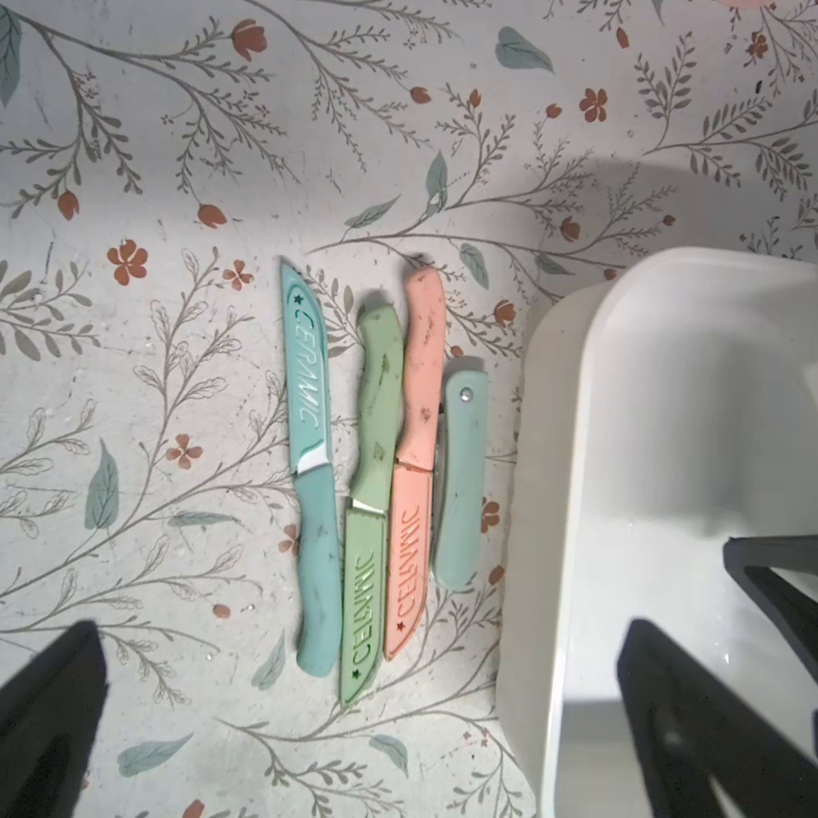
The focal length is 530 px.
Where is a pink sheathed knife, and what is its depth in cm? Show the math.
Pixel: (425, 285)
Endpoints: (404, 647), (428, 267)
Span in pixels = √((428 − 404)² + (647 − 267)²) = 381 px
True span ≈ 16.7 cm
Depth = focal length × true span ÷ span in pixels = 530 × 16.7 ÷ 381 = 23.2 cm
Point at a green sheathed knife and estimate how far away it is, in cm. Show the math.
Pixel: (362, 640)
Endpoints: (356, 698), (384, 304)
Span in pixels = √((384 − 356)² + (698 − 304)²) = 395 px
True span ≈ 17.2 cm
Depth = focal length × true span ÷ span in pixels = 530 × 17.2 ÷ 395 = 23.1 cm
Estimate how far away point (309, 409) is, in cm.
23.6
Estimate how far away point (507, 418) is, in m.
0.26
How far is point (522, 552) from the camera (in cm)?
24.0
